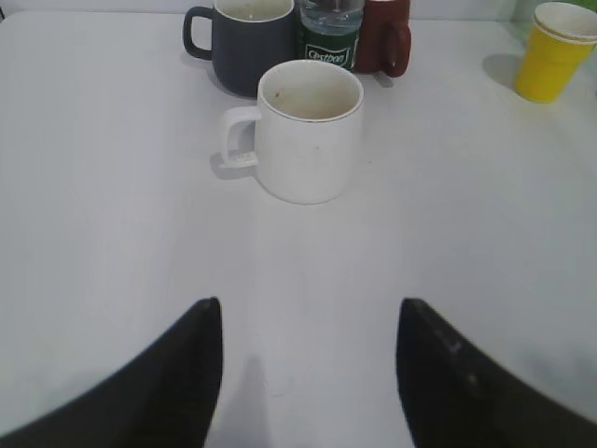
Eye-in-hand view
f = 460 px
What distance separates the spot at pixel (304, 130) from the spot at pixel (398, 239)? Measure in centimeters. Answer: 11.5 cm
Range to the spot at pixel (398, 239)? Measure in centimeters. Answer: 36.4 cm
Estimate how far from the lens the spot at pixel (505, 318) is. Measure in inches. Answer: 12.7 in
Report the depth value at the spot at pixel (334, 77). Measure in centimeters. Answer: 38.0 cm
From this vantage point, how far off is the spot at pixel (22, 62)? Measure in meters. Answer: 0.505 m
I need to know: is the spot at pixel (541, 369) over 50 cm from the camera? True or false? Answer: False
